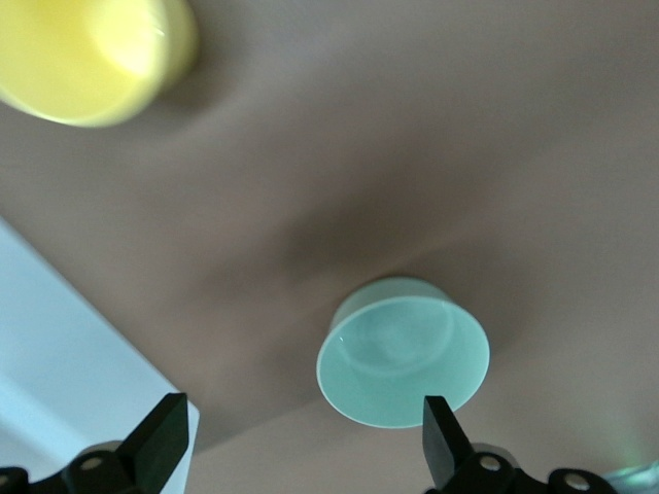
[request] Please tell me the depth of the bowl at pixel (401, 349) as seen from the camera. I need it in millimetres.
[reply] Approximately 331 mm
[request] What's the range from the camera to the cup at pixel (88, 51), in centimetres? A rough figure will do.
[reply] Approximately 21 cm
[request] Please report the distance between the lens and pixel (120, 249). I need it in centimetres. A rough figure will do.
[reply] Approximately 28 cm
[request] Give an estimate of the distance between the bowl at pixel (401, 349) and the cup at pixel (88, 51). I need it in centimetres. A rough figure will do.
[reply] Approximately 29 cm
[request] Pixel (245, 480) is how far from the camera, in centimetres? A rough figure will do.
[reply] Approximately 40 cm
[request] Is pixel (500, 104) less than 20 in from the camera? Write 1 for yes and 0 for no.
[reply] 1
